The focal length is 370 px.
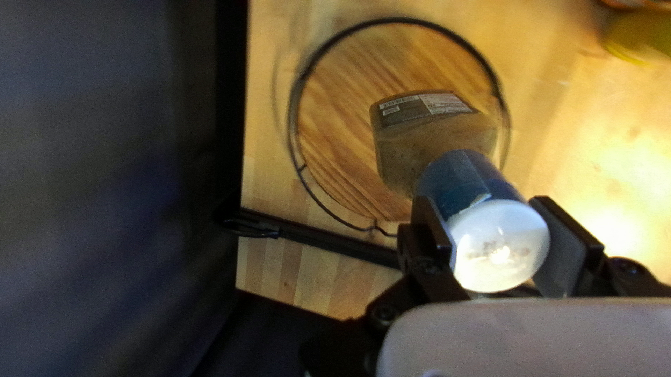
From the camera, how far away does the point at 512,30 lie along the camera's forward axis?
0.376 metres

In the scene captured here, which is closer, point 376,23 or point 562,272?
point 562,272

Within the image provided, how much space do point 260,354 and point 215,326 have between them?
0.419 ft

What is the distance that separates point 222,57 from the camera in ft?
2.166

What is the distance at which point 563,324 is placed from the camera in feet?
0.245

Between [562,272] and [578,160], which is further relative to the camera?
[578,160]

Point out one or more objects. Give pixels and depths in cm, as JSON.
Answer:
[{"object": "blue neck wrap", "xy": [461, 183], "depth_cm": 14.5}, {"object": "glossy white cap", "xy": [498, 244], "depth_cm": 13.6}]

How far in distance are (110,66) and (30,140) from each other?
0.128 meters

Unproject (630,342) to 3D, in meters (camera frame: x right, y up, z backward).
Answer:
(0.057, -0.028, -0.071)

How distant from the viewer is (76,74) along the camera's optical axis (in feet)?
1.315

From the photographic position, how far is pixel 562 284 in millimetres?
128

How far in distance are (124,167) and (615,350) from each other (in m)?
0.545

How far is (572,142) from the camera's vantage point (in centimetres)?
40.6

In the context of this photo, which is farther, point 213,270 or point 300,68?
point 213,270

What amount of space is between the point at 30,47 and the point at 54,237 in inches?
7.98

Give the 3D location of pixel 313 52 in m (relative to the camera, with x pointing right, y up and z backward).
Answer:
(-0.024, 0.167, -0.428)

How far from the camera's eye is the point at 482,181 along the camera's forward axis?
14.1 cm

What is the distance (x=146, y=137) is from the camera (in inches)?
20.61
